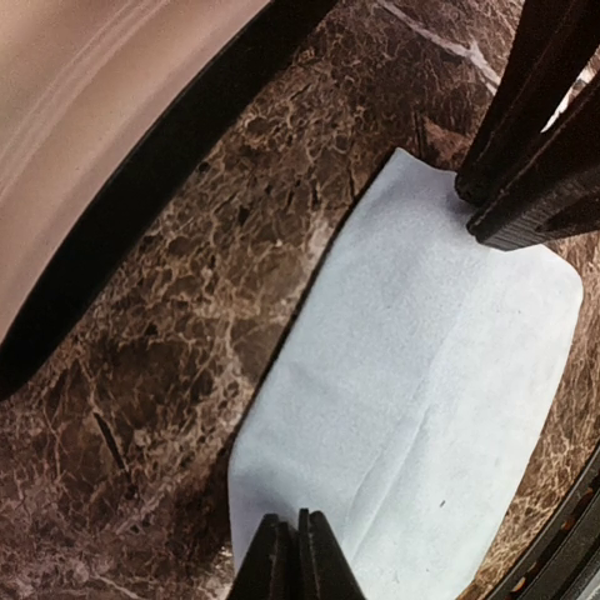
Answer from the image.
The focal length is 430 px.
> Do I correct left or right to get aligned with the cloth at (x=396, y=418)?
right
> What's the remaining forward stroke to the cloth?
3.1 cm
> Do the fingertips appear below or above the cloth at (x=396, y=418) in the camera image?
below
